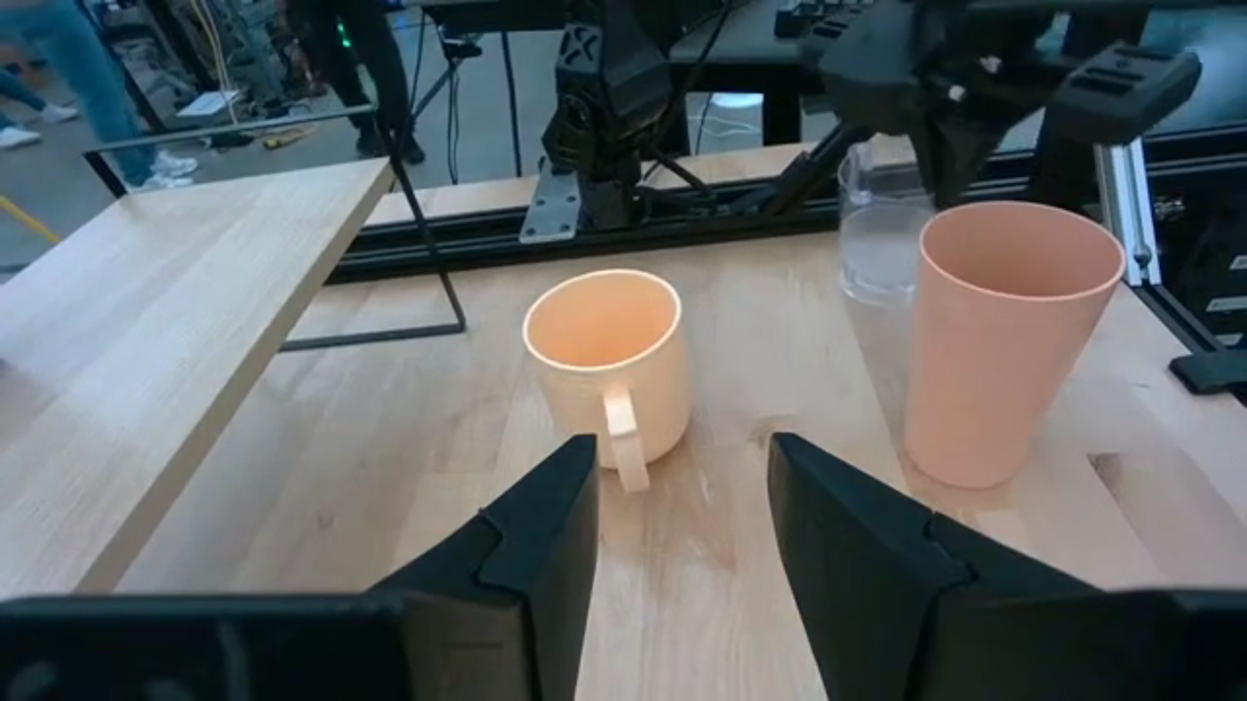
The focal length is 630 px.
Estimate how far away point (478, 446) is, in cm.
40.6
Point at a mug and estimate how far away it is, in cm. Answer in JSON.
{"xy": [604, 324], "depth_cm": 37.6}
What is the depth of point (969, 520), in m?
0.313
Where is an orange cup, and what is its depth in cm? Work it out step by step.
Position in the image: (1023, 263)
Edges: (1002, 482), (1026, 203)
Apparent size = sqrt((1026 - 1002)**2 + (482 - 203)**2) = 280 px
Physical size ~ 13.9 cm
Distance from the camera = focal length * physical size / apparent size = 630 * 13.9 / 280 = 31.3 cm
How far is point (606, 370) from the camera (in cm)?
30.4
